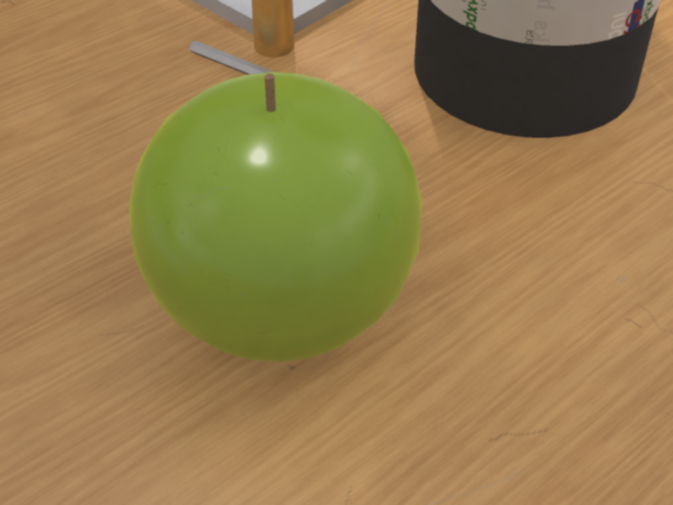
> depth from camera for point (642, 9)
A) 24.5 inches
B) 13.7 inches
B
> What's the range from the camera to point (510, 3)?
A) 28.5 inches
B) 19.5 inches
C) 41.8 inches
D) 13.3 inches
D
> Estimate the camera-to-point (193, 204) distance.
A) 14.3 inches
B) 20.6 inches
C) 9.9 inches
C
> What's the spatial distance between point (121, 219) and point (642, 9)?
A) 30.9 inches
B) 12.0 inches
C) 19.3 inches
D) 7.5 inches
D
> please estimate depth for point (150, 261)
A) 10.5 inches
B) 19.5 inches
A
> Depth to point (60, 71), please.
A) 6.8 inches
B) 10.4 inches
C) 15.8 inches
C
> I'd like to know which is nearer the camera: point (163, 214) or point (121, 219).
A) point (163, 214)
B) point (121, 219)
A
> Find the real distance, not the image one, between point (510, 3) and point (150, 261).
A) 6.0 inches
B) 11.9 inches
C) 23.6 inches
A
